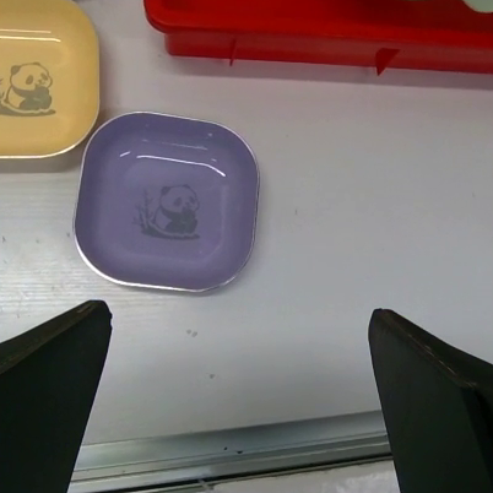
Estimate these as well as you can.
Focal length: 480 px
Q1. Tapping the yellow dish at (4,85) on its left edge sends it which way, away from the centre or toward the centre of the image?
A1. toward the centre

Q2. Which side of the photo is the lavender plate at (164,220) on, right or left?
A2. left

